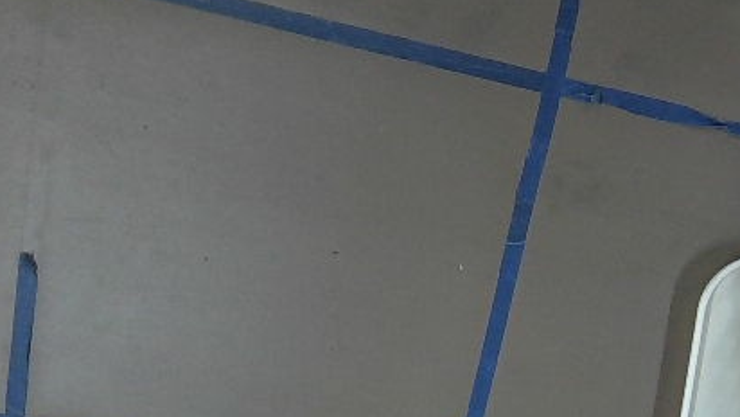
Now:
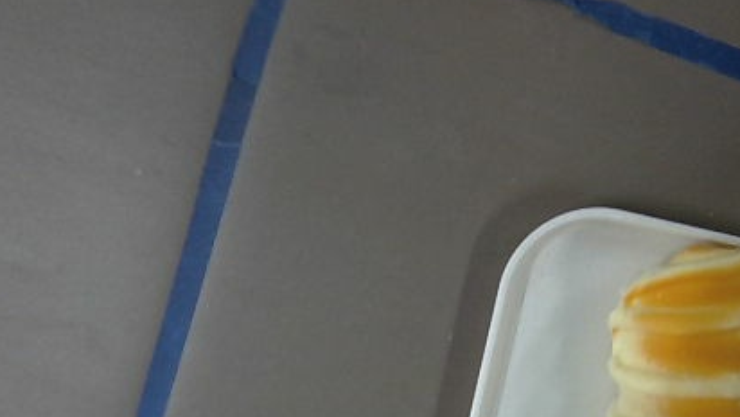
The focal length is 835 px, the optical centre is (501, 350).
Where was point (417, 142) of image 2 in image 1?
[636, 226]
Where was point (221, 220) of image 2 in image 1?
[515, 291]
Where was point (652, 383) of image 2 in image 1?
out of view
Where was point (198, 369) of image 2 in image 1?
[504, 387]
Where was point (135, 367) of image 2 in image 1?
[464, 391]
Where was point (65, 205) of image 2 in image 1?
[416, 294]
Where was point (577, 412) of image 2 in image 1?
out of view
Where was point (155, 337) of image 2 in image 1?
[476, 370]
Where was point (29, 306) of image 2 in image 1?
[395, 361]
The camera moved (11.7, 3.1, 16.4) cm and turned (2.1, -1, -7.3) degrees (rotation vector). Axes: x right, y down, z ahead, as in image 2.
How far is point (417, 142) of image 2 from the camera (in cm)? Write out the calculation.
Same point in image 1: (636, 226)
Lens distortion: small
Corrected for the turn = (636, 226) rotated by (-2.1, 1, 7.3) degrees = (663, 276)
Parallax in x = 663 - 417 = 246 px
Pixels from centre = 663 - 501 = 162 px
Depth = (focal length * move right - pixels from centre * move ahead) / parallax = (835 * 11.7 - 162 * 16.4) / 246 = (9769.5 - 2656.8) / 246 = 7112.7 / 246 = 28.9 cm
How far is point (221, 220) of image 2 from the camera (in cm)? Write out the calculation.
Same point in image 1: (515, 291)
Lens distortion: small
Corrected for the turn = (515, 291) rotated by (-2.1, 1, 7.3) degrees = (535, 325)
Parallax in x = 535 - 221 = 314 px
Pixels from centre = 535 - 501 = 34 px
Depth = (focal length * move right - pixels from centre * move ahead) / parallax = (835 * 11.7 - 34 * 16.4) / 314 = (9769.5 - 557.6) / 314 = 9211.9 / 314 = 29.3 cm
